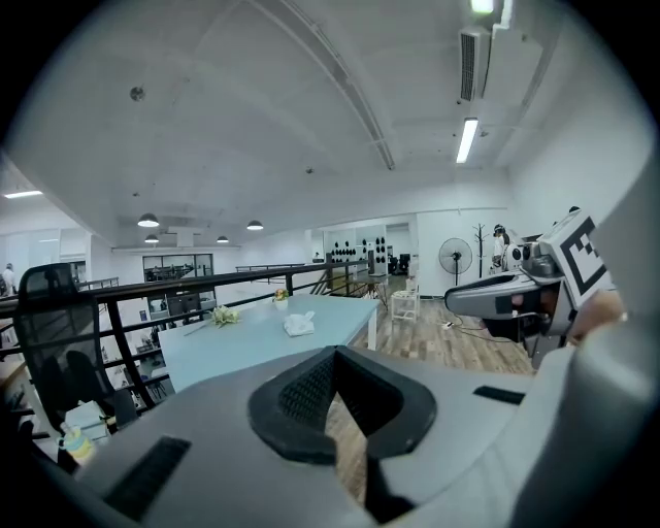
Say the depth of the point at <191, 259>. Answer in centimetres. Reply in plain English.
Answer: Along the camera's viewing axis, the point at <191, 259> is 463.3 centimetres out.
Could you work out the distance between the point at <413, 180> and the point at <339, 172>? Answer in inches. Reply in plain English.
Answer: The 3D distance between the point at <413, 180> and the point at <339, 172> comes to 75.4 inches.
